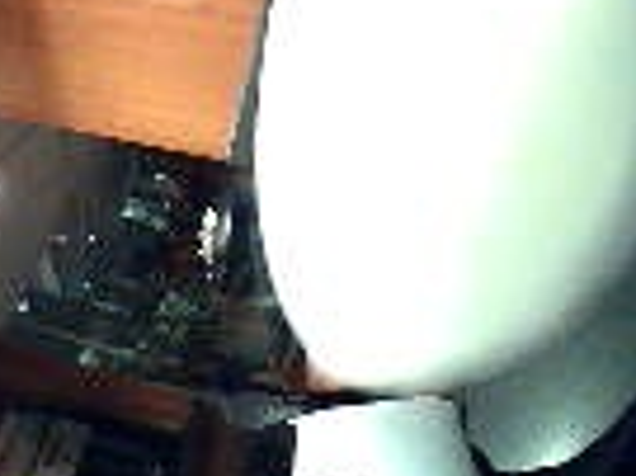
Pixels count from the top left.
The surface at (233, 115) closer than the surface at (115, 2)?
(A) No (B) Yes
Answer: A
The surface at (195, 101) closer than the surface at (124, 49)?
(A) Yes (B) No
Answer: B
How far off is the surface at (11, 63) from whoever took this picture?
(A) 225 mm (B) 489 mm (C) 331 mm (D) 152 mm
Answer: C
Camera distance of the surface at (200, 87)?
(A) 743 mm (B) 418 mm (C) 235 mm (D) 1321 mm
Answer: B
Is the surface at (138, 68) out past 200 mm from the camera?
(A) No (B) Yes
Answer: B
